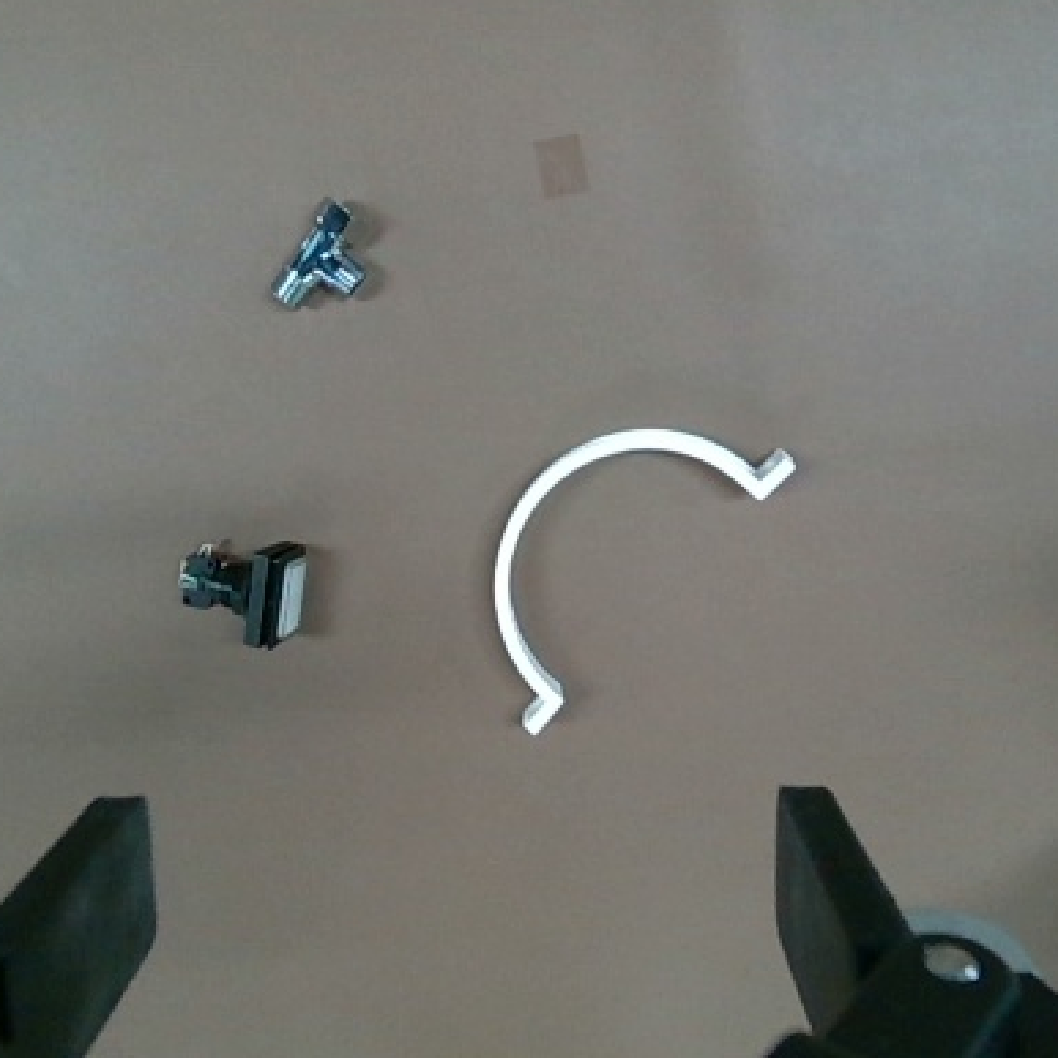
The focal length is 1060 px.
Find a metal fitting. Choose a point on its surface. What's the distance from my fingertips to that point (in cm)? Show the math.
Where the fingertips would meet: pixel (469, 814), depth ≈ 16.4 cm
Metal fitting: pixel (323, 263), depth ≈ 53.9 cm
Forward = object depth - fingertip depth = 53.9 - 16.4 = 37.5 cm
Right of the fingertips ≈ -9.8 cm
Down from the fingertips ≈ -13.9 cm
Total distance = √(forward² + right² + down²) = √(37.5² + (-9.8)² + (-13.9)²) = 41.2 cm
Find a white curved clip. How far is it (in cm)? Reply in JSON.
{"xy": [761, 482], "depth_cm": 54.3}
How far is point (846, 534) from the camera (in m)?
0.56
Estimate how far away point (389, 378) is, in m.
0.56
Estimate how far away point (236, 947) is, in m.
0.59
